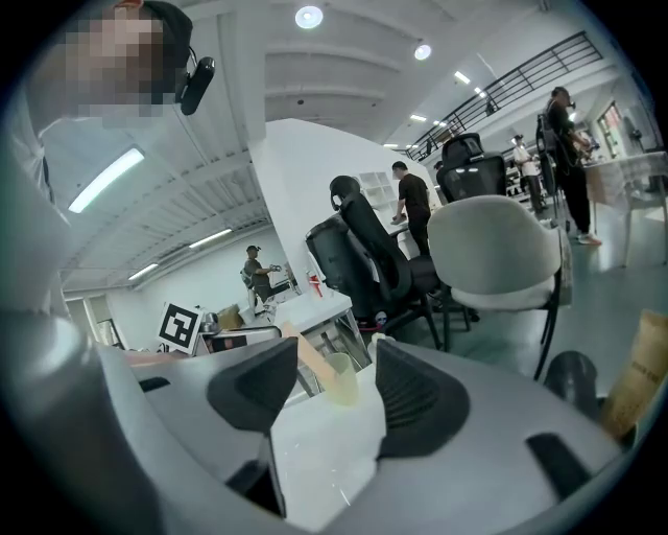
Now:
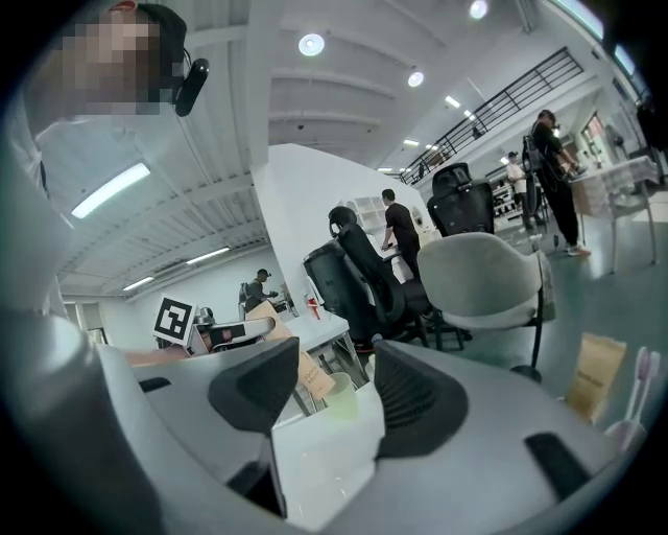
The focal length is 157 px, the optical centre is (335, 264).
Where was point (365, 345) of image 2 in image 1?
[369, 323]
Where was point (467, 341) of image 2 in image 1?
[474, 322]
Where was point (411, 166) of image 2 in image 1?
[418, 142]
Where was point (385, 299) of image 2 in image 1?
[390, 275]
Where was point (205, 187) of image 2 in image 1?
[202, 168]
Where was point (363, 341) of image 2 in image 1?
[367, 319]
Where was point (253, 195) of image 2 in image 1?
[252, 173]
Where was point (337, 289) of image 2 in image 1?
[340, 266]
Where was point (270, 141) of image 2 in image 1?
[268, 117]
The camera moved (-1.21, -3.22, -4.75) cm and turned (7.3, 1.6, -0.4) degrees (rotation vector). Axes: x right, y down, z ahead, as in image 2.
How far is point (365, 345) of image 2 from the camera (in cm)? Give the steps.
Same point in image 1: (369, 323)
Lens distortion: small
Without the rotation = (369, 323) rotated by (-7.3, -1.6, 0.4) degrees = (366, 347)
Disparity in y = 347 - 345 = 2 px, too small to triangulate
Depth ~ 125.2 cm
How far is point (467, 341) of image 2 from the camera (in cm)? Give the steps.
Same point in image 1: (474, 322)
Lens distortion: too large to triangulate
Depth ~ 81.4 cm
